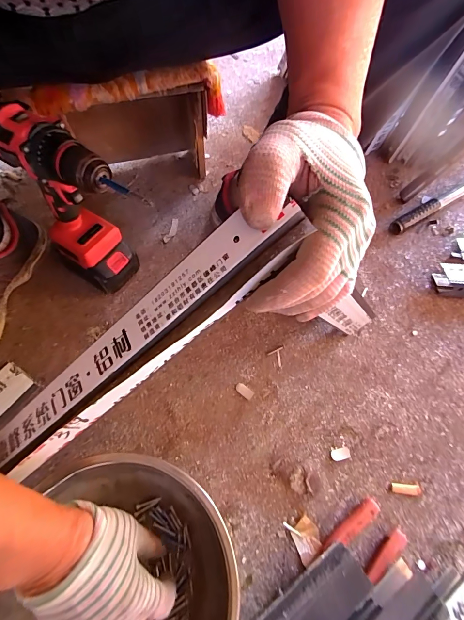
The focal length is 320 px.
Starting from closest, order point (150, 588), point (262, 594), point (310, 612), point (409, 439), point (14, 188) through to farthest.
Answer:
point (150, 588), point (310, 612), point (262, 594), point (409, 439), point (14, 188)

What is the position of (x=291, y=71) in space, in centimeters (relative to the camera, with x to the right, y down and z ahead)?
(4.6, -18.4, 25.1)

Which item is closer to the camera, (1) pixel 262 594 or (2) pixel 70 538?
(2) pixel 70 538

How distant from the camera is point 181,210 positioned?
0.613 m

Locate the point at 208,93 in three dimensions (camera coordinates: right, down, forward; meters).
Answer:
(-0.035, -0.330, 0.495)

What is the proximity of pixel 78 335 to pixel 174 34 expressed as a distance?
1.441 feet

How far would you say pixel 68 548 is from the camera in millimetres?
261

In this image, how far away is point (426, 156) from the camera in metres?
0.633

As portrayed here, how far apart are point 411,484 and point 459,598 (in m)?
0.107

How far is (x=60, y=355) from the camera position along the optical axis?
0.472 m

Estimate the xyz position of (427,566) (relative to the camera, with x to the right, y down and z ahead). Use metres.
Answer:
(0.223, 0.293, 0.371)

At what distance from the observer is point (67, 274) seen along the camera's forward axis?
1.776ft

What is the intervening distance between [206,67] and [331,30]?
0.302 metres

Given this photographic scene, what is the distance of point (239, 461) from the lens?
41.8cm

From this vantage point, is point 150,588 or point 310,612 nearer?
point 150,588

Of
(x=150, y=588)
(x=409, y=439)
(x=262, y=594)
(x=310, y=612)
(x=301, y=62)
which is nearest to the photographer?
(x=301, y=62)

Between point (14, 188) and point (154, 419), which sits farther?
point (14, 188)

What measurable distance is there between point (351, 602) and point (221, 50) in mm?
663

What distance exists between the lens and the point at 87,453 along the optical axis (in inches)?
16.34

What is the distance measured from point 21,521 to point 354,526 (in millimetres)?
340

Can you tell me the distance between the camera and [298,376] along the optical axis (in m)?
0.470

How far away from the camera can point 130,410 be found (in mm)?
442

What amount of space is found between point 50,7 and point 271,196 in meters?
0.261
